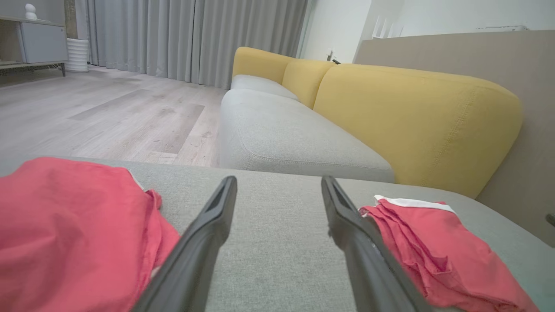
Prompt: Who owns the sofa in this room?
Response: The photo can't show who owns the sofa.

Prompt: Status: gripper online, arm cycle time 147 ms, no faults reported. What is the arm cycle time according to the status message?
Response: The arm cycle time is 147 ms.

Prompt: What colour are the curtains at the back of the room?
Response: Grey.

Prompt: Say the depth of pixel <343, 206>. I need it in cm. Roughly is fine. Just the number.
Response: 8

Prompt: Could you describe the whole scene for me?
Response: Two dark gripper fingers reach over a grey surface with a piece of red fabric on either side. Behind it is a long grey and yellow sofa, with a pale wood-look floor and grey curtains further back. A low cabinet stands in the far left corner.

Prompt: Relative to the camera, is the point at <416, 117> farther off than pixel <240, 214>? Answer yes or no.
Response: yes

